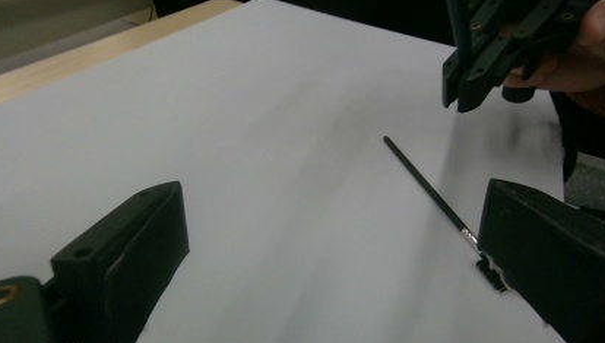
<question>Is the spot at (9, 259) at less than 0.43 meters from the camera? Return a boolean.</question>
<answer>true</answer>
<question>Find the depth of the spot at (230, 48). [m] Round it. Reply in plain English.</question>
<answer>Its depth is about 0.43 meters.</answer>
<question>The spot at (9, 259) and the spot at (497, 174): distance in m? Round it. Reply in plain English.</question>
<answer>The distance is about 0.37 meters.</answer>
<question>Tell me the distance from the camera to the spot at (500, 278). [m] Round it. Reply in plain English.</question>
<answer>That's 0.21 meters.</answer>
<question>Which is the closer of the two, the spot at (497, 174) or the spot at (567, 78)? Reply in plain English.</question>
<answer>The nearer one is the spot at (567, 78).</answer>
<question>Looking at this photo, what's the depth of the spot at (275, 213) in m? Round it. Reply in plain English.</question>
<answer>I'd say 0.24 meters.</answer>
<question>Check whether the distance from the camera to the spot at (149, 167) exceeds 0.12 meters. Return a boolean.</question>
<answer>true</answer>
